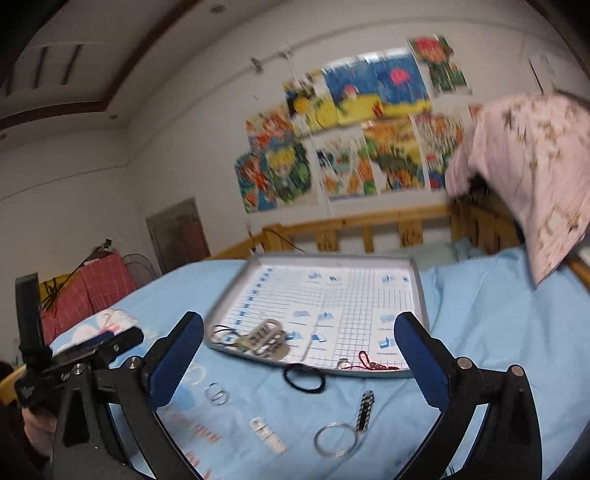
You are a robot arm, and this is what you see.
viewer distance to point 161,105 (m) = 1.5
measured depth of point 163,160 (m) = 1.7
which nearer point 183,114 or point 340,121 = point 340,121
distance camera to point 180,251 (m) = 1.9
point 340,121 / point 140,231 distance (m) = 2.4
Distance (point 381,139, point 161,105) (m) = 1.9
point 163,160–point 180,251 distance (m) = 0.9
